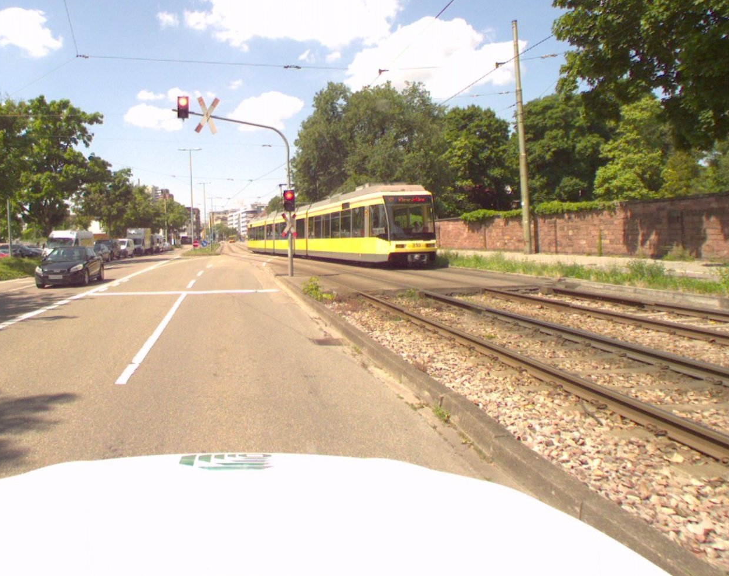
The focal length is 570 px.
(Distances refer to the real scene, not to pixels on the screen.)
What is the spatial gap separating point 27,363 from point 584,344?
23.5 ft

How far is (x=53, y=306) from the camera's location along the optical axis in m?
12.2

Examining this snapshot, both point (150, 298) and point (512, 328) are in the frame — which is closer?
point (512, 328)

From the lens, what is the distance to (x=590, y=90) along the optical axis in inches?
843

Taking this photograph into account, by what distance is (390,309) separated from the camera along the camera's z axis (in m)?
12.0

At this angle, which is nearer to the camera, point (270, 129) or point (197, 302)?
point (197, 302)

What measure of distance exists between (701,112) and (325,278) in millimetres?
11551

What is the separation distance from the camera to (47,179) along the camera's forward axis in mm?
32235

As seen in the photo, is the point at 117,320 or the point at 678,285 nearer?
the point at 117,320

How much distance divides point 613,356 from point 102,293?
13.1 m

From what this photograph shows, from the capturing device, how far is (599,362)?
762cm

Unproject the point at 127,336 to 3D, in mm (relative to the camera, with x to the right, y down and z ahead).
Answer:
(-3775, 794, 8527)

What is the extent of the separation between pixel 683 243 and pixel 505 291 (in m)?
9.57

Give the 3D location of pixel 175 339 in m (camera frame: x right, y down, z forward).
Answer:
(-2.90, 0.80, 8.36)

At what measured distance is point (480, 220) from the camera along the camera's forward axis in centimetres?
3462

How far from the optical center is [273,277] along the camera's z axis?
21.5m

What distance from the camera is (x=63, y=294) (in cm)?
1505

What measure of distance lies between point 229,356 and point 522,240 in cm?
2533

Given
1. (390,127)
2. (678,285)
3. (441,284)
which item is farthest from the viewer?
(390,127)

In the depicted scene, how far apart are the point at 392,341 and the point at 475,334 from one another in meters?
1.45

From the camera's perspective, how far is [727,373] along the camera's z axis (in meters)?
6.57

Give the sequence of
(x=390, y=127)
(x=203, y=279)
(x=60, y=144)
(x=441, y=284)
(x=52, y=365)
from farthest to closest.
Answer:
(x=390, y=127) → (x=60, y=144) → (x=203, y=279) → (x=441, y=284) → (x=52, y=365)

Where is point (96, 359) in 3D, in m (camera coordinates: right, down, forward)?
(-3.37, 0.93, 6.67)
